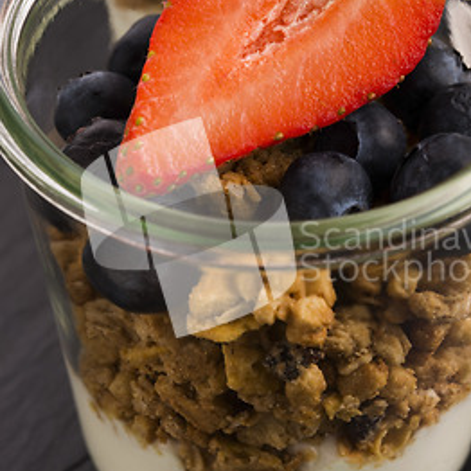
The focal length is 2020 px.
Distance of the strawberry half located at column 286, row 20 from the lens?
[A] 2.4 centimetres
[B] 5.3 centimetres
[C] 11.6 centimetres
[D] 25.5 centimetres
[D]
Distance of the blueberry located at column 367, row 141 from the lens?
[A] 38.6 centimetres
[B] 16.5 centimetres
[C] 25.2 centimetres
[C]
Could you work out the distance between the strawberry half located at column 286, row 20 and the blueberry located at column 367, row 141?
1.9 centimetres.
